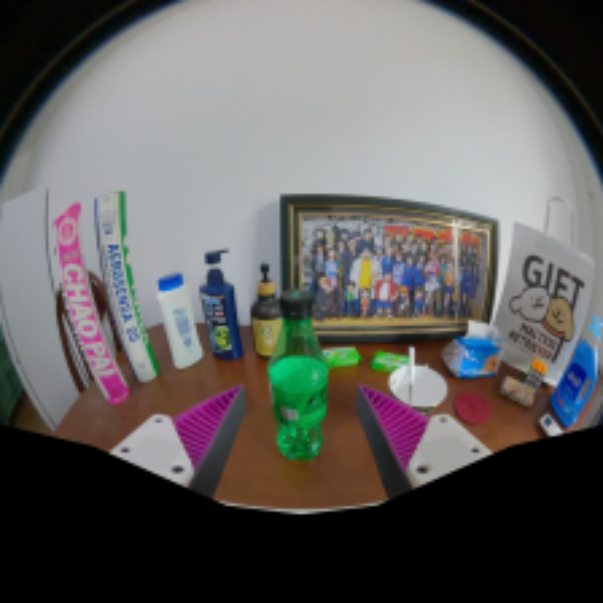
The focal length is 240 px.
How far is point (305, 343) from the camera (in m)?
0.220
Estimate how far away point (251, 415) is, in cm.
36.6
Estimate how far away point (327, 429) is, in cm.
33.9
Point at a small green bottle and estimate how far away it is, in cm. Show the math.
Location: (297, 370)
Opposite edges: (270, 375), (327, 375)
Size in pixels = 327 - 270 = 57 px
Physical size ~ 5.7 cm
Depth = focal length * physical size / size in pixels = 240 * 5.7 / 57 = 24.0 cm
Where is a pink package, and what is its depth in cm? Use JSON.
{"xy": [109, 380], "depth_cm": 32.1}
